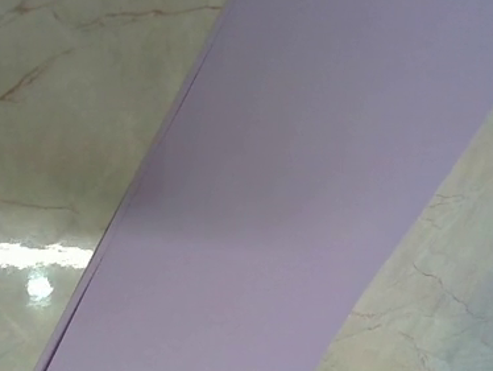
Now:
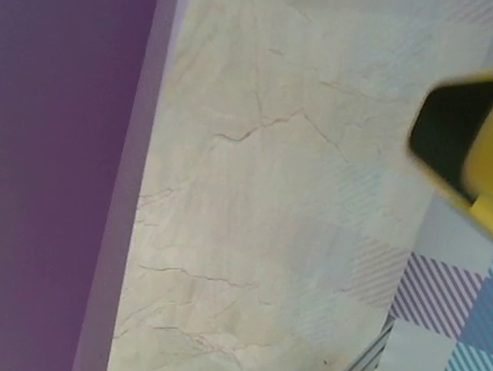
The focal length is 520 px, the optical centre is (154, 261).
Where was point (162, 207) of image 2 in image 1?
[450, 212]
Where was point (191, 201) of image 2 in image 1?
[473, 213]
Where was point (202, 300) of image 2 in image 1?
[441, 318]
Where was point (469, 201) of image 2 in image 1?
moved
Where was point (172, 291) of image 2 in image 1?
[424, 299]
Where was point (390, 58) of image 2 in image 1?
out of view
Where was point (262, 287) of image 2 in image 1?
[490, 324]
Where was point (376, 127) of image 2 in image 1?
out of view
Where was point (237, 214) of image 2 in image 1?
out of view
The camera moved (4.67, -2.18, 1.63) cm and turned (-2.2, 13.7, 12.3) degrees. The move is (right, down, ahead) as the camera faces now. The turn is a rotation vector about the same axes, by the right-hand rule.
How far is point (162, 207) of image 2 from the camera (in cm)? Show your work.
Match in image 1: (450, 212)
Lens distortion: small
Corrected for the turn = (450, 212) rotated by (2.2, -13.7, -12.3) degrees = (288, 153)
Disparity in x = 288 - 162 = 126 px
Pixels from centre = 288 - 154 = 134 px
Depth = (focal length * move right - pixels from centre * move ahead) / disparity = (520 * 4.67 - 134 * 1.63) / 126 = (2428.4 - 218.42) / 126 = 2209.98 / 126 = 17.5 cm
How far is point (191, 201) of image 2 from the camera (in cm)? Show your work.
Match in image 1: (473, 213)
Lens distortion: small
Corrected for the turn = (473, 213) rotated by (2.2, -13.7, -12.3) degrees = (306, 151)
Disparity in x = 306 - 191 = 115 px
Pixels from centre = 306 - 154 = 152 px
Depth = (focal length * move right - pixels from centre * move ahead) / disparity = (520 * 4.67 - 152 * 1.63) / 115 = (2428.4 - 247.76) / 115 = 2180.64 / 115 = 19.0 cm
